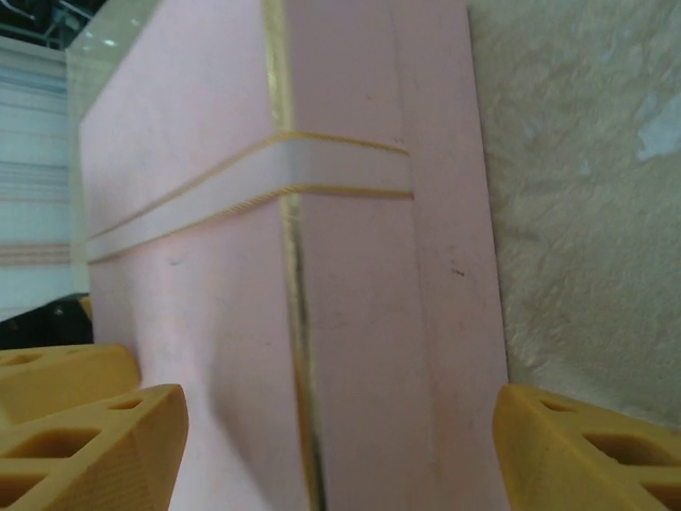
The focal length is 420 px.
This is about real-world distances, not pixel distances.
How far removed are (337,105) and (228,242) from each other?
35 mm

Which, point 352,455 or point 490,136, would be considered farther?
point 490,136

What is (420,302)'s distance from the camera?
0.09 m

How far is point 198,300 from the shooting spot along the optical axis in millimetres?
101

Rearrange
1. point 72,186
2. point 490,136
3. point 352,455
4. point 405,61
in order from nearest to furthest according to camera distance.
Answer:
point 352,455
point 405,61
point 490,136
point 72,186

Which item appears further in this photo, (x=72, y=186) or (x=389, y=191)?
(x=72, y=186)

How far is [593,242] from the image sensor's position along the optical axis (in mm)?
97

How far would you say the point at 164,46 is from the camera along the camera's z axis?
108mm

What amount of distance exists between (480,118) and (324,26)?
0.06 meters

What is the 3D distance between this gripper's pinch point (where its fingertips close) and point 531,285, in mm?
57

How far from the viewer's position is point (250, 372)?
0.276 ft

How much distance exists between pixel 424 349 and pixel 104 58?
0.44m

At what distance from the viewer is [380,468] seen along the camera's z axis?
0.249 ft

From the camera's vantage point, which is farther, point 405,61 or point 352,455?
point 405,61

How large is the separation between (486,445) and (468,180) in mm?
65

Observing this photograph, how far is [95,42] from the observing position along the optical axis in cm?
42.2

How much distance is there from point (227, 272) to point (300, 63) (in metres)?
0.04

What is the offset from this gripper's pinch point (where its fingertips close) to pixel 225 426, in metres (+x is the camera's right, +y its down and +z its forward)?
(-0.026, 0.005, 0.000)

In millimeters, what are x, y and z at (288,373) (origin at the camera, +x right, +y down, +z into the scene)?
(-9, 21, 74)

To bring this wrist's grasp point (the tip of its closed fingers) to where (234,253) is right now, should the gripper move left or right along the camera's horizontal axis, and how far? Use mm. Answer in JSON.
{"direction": "left", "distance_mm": 22}

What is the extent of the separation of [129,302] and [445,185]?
10.8 cm

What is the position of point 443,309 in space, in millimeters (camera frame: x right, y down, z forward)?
(24, 13, 95)

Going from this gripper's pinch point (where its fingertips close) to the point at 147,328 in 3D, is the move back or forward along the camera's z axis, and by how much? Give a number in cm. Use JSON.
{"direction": "forward", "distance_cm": 3.5}

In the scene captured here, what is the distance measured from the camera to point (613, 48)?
0.09 metres

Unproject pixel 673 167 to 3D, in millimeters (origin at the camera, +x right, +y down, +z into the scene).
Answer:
(69, -18, 86)

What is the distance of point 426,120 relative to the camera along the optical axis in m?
0.10

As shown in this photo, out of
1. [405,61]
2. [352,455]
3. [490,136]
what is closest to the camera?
[352,455]
